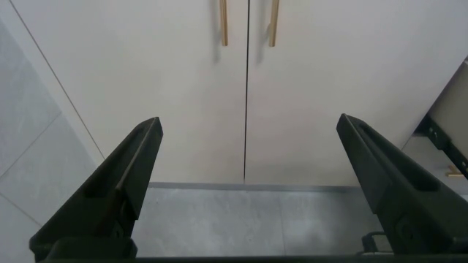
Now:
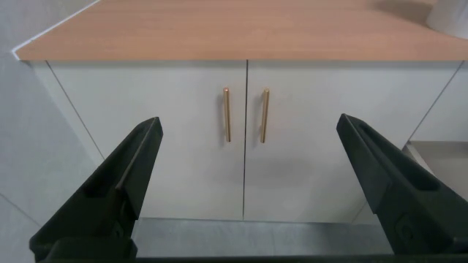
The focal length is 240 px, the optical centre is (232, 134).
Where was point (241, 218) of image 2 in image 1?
[242, 181]
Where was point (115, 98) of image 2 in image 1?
out of view
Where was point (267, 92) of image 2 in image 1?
out of view
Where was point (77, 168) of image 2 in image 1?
[25, 95]
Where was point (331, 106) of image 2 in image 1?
out of view
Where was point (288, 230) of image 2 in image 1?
[298, 199]
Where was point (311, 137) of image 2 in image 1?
[337, 43]
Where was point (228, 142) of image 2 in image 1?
[225, 56]
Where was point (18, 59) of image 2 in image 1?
out of view
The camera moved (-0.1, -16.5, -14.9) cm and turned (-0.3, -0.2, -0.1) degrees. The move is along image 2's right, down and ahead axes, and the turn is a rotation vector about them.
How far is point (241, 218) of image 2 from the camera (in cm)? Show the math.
Same point in image 1: (242, 181)
Lens distortion: small
Corrected for the turn = (242, 181) rotated by (0.3, 0.2, 0.1) degrees = (243, 180)
Disparity in y = 180 - 218 = -38 px
Pixels from centre = 180 - 134 = 46 px
Depth = (focal length * move down - pixels from centre * move ahead) / disparity = (240 * (-16.5) - 46 * (-14.9)) / (-38) = (-3960 - (-685.4)) / (-38) = -3274.6 / (-38) = 86.2 cm
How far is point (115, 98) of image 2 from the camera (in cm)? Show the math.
Same point in image 1: out of view, so can't triangulate
Estimated depth: about 50.6 cm
